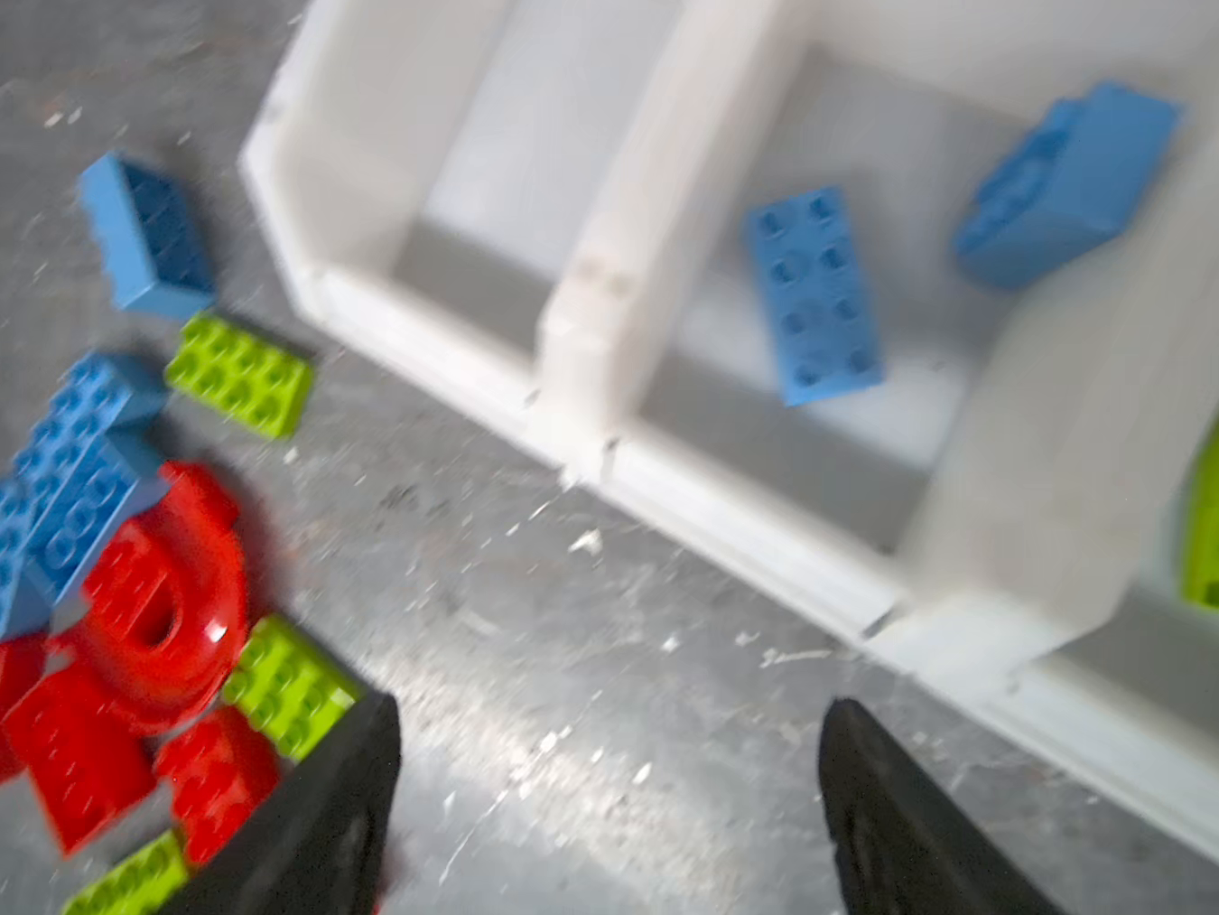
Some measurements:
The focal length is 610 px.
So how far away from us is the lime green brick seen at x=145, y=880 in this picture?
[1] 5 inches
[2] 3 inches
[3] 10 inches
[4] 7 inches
3
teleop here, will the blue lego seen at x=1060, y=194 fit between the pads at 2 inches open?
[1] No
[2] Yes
2
